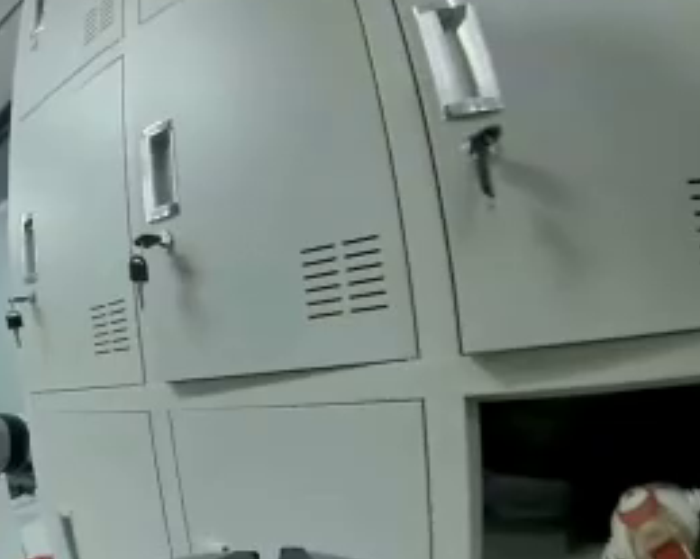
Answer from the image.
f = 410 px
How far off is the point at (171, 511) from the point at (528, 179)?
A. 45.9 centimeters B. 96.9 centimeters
A.
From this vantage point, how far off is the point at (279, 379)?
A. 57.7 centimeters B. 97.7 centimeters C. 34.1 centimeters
C.
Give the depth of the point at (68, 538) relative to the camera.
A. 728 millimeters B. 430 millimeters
B.
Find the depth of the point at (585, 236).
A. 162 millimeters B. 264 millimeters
B.
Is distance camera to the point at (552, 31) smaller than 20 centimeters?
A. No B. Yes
A.
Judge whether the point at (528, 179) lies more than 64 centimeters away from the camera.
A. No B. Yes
A.
